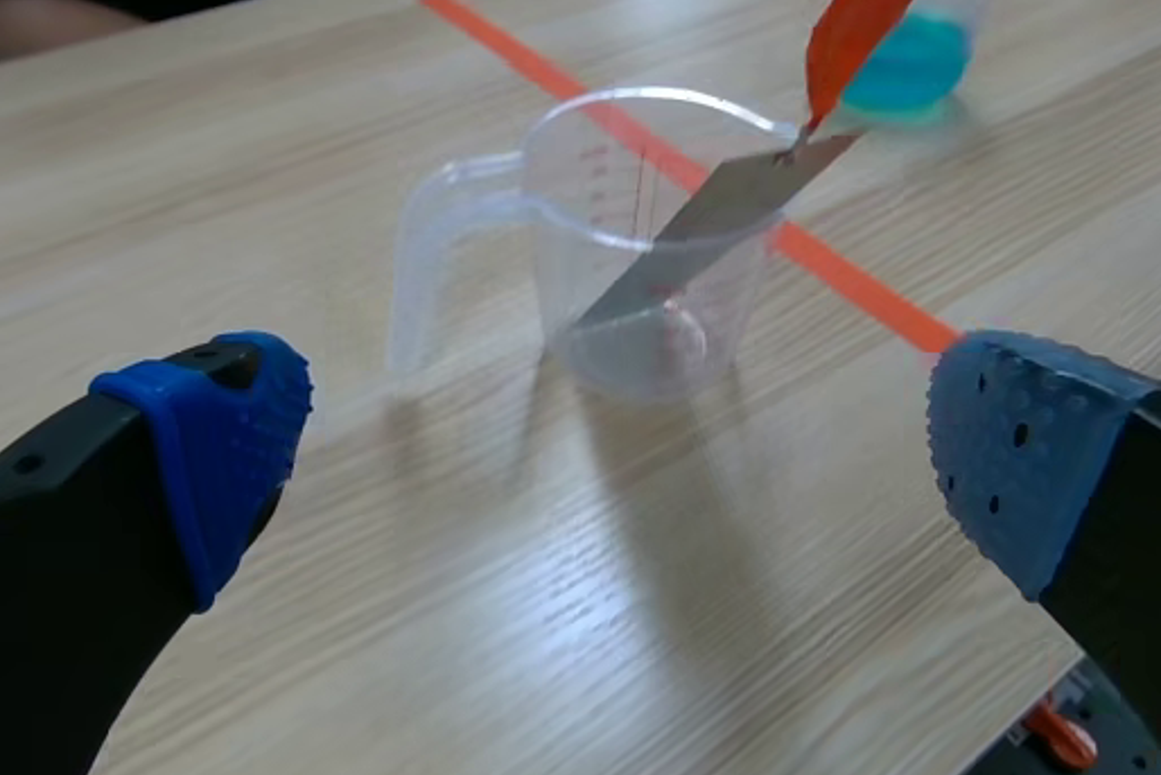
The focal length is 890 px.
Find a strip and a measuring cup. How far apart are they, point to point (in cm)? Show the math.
Strip: pixel (915, 326), depth ≈ 35.9 cm
Measuring cup: pixel (595, 202), depth ≈ 33.9 cm
Gap in the image plane ≈ 13.9 cm
Depth gap = 35.9 - 33.9 = 2.0 cm
Total distance = √(gap in the image plane² + depth gap²) = √(13.9² + 2.0²) = 14.0 cm
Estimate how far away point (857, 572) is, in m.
0.277
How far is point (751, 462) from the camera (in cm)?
30.9
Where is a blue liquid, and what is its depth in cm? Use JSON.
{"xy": [920, 62], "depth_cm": 46.2}
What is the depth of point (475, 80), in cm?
51.4
